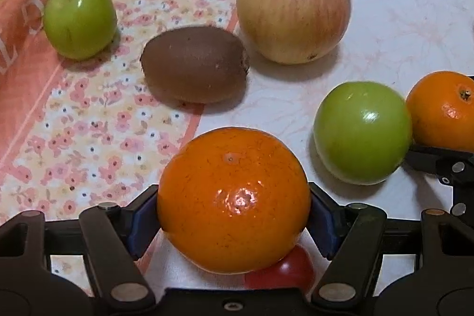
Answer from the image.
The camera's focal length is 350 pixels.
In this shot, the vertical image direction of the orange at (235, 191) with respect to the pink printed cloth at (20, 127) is down.
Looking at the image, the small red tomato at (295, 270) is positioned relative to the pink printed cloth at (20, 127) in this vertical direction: down.
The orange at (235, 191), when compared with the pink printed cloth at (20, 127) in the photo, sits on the right.
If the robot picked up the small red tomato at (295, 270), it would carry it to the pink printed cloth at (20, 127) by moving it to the left in the frame.
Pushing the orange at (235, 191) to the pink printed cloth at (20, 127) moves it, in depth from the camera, farther
